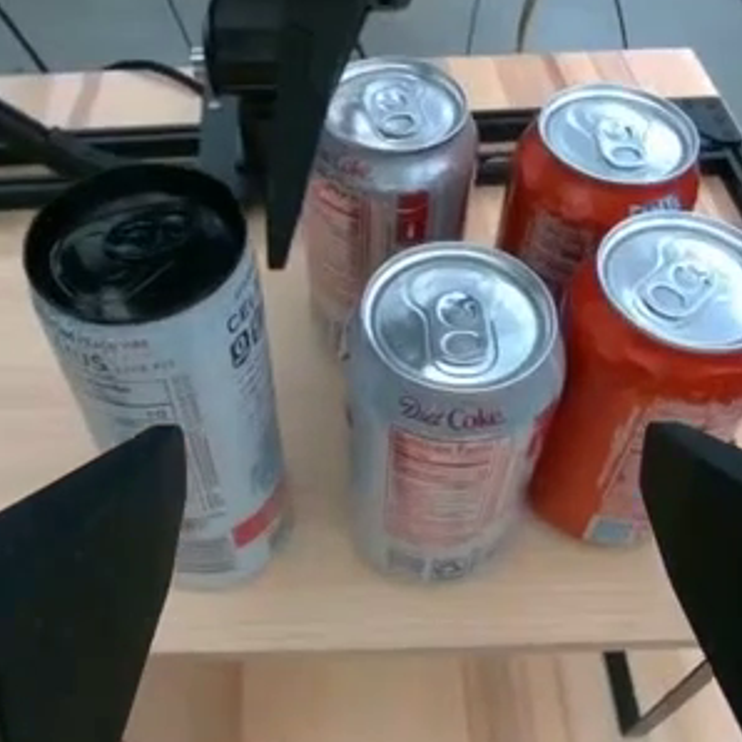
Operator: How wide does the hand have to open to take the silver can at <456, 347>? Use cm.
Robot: I'd say 5.7 cm.
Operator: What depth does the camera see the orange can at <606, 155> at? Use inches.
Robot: It's 11.0 in away.
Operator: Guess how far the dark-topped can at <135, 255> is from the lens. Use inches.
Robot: Roughly 8.0 in.
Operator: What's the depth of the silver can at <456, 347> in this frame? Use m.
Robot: Maybe 0.226 m.
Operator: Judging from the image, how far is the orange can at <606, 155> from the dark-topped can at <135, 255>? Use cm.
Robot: Straight line: 16.7 cm.
